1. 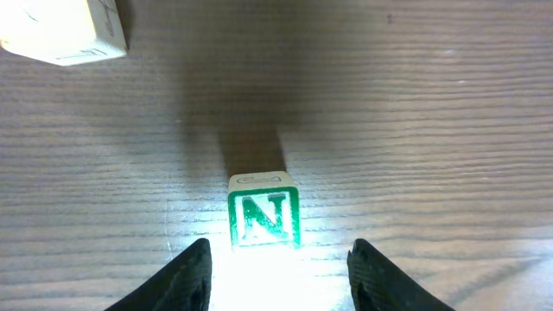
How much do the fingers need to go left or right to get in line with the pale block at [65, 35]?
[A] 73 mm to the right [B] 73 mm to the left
[B]
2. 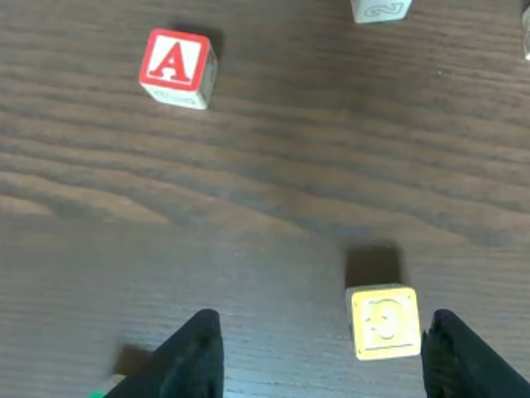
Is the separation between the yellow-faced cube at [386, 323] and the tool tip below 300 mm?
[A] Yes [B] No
[A]
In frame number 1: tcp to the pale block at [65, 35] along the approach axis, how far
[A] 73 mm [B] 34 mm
[B]
